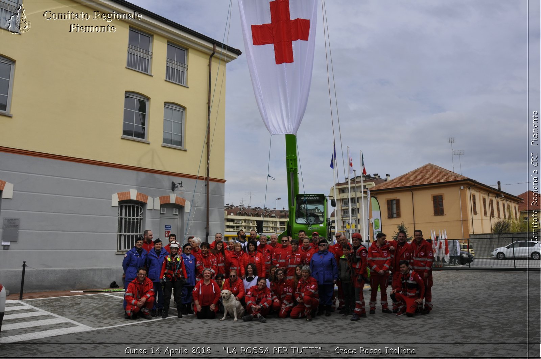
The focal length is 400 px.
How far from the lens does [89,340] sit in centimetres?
693

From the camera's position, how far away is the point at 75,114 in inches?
554

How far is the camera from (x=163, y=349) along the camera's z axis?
644 cm

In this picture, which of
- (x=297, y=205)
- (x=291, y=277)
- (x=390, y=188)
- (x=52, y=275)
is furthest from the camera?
(x=390, y=188)

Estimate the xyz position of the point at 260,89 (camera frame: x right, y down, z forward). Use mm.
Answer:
(-298, -2788, 12289)

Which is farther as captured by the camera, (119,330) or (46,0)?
(46,0)

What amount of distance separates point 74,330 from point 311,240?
260 inches

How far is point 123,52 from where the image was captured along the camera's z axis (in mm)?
15641

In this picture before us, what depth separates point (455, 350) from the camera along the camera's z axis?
6031mm

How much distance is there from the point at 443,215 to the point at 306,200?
29434mm

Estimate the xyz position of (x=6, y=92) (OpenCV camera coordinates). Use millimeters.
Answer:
(-8409, -2787, 12664)

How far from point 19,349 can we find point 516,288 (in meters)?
13.7

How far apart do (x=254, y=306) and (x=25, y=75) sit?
10583 millimetres

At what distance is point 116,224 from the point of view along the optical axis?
48.2ft

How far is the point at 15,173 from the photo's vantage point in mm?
12445

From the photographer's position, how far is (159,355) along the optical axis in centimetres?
609

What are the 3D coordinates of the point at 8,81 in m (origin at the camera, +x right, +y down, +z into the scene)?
(-8.39, -3.14, 12.74)

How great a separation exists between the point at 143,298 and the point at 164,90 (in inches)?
403

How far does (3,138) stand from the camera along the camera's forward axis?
12.3 meters

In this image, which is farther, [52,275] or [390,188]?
[390,188]

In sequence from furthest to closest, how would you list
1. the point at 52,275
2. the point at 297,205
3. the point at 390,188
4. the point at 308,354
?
the point at 390,188 → the point at 297,205 → the point at 52,275 → the point at 308,354

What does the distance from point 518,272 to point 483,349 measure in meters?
15.7
